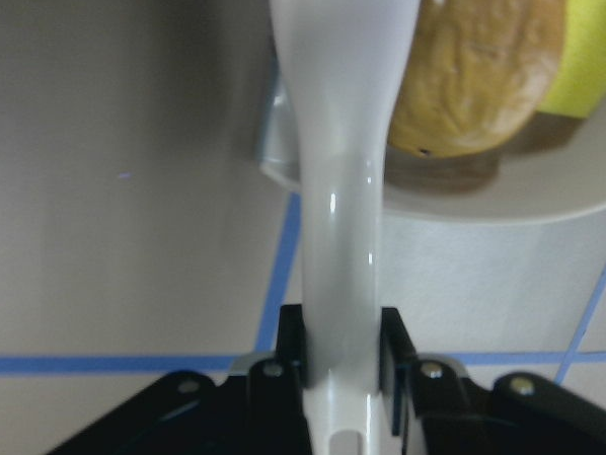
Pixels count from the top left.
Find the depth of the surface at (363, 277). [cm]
13.5 cm
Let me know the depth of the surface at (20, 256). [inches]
7.3 in
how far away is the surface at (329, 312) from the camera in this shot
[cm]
13.6 cm
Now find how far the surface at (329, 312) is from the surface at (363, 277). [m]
0.014 m
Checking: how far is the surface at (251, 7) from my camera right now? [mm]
183 mm
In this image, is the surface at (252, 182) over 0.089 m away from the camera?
Yes
